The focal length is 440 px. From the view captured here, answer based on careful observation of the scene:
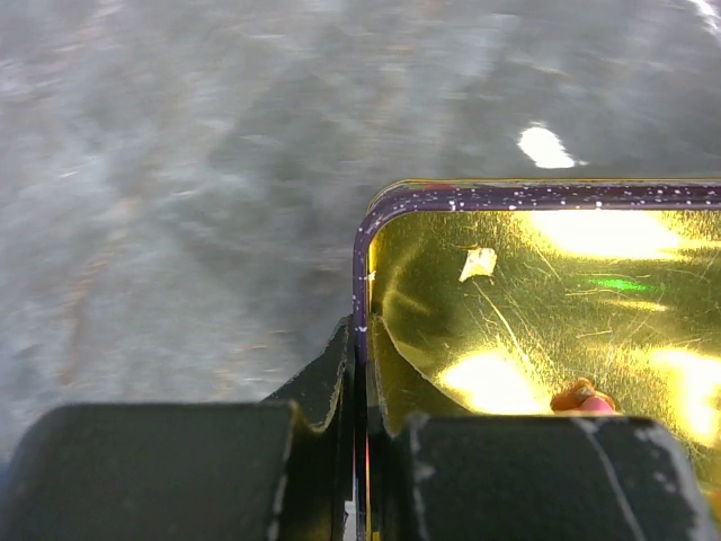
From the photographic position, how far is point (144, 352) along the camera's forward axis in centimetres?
16.5

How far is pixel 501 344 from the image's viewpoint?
0.545ft

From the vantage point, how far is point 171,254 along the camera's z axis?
0.153 metres

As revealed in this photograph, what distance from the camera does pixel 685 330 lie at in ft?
0.507

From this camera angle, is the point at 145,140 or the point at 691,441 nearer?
the point at 145,140

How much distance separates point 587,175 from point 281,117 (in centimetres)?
9.9

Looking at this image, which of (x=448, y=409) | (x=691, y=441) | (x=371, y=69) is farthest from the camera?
(x=691, y=441)

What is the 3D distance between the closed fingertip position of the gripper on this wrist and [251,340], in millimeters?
43

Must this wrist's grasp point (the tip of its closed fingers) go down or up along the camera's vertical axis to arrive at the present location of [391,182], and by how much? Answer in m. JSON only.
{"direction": "up", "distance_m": 0.048}

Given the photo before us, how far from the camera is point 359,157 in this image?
0.141m

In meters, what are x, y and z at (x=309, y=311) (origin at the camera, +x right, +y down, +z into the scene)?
(-0.021, 0.014, 0.157)

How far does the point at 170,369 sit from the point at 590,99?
0.171 metres

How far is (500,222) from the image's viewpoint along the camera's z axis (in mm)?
142

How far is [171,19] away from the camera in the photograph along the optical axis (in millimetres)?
133

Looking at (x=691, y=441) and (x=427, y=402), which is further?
(x=691, y=441)

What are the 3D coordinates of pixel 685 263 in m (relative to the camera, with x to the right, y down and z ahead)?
(0.106, -0.003, 0.146)

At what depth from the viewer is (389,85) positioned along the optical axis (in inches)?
5.31

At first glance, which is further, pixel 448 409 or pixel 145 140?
pixel 145 140

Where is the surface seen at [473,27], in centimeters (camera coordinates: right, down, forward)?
(3.1, -7.2, 12.9)

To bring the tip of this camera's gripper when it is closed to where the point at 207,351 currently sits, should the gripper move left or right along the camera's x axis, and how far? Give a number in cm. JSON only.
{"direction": "left", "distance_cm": 5.7}

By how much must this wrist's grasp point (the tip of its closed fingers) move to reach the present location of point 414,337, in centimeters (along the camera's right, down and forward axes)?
(1.9, 0.6, 1.4)

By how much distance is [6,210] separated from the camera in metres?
0.152

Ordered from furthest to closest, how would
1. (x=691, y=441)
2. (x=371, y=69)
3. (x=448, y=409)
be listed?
(x=691, y=441), (x=371, y=69), (x=448, y=409)

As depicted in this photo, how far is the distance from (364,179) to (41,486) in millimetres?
123

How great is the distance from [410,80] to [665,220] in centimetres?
9.2

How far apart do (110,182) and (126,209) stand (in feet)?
0.033
